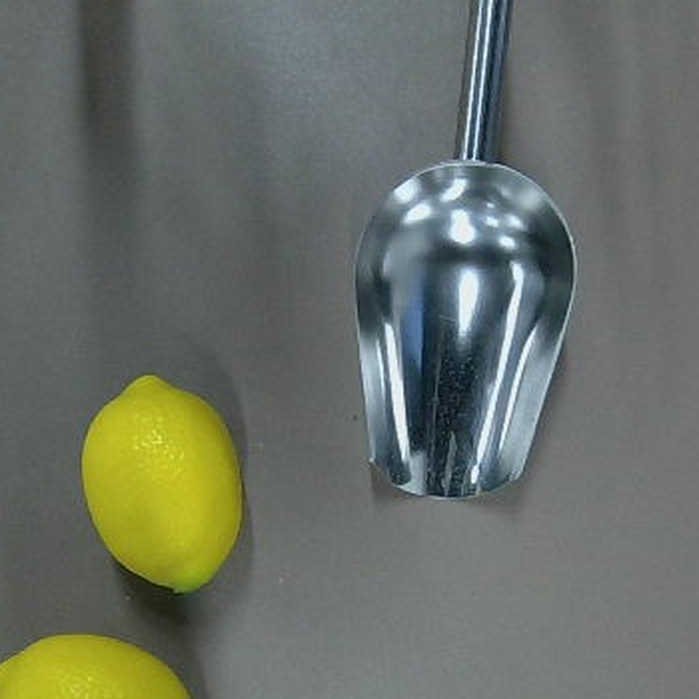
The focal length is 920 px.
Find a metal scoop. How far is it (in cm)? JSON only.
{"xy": [464, 260], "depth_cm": 40.2}
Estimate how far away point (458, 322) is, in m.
0.41
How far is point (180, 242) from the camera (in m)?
0.43
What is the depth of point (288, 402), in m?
0.43
